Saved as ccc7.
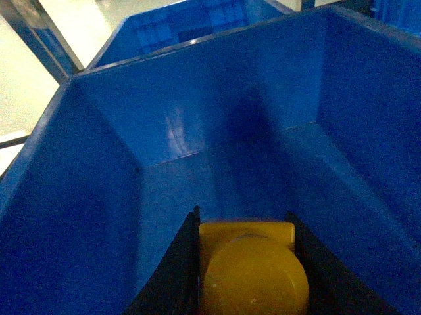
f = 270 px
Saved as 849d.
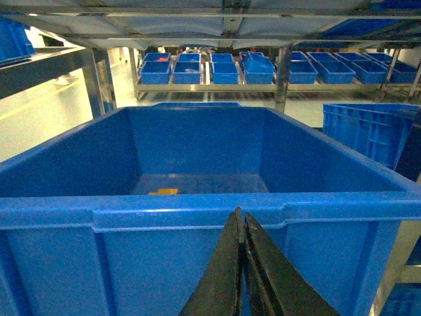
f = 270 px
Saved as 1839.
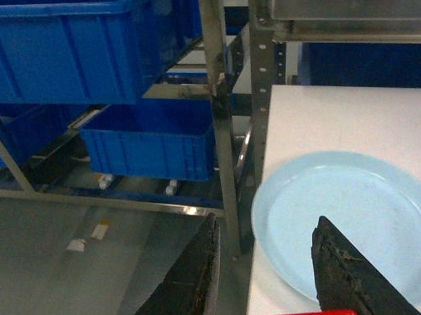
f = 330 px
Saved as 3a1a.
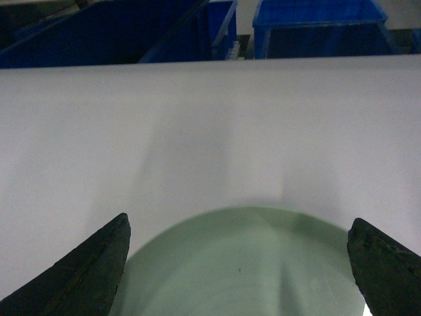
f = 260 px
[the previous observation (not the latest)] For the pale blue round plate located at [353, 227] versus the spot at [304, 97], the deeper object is the spot at [304, 97].
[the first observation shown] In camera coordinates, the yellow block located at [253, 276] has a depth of 68mm.
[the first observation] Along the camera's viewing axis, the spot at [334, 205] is 319mm out.
